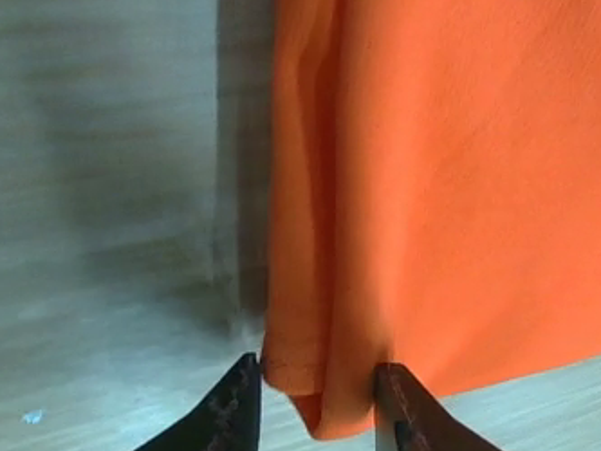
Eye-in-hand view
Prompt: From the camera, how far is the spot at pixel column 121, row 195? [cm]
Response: 12.4 centimetres

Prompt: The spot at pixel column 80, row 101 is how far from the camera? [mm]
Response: 113 millimetres

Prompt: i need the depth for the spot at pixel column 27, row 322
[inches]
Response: 5.1 inches

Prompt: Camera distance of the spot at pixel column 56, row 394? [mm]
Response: 142 millimetres

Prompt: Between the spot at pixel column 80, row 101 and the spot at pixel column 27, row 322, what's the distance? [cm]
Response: 4.3 centimetres

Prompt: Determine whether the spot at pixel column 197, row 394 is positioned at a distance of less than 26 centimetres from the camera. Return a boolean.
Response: true

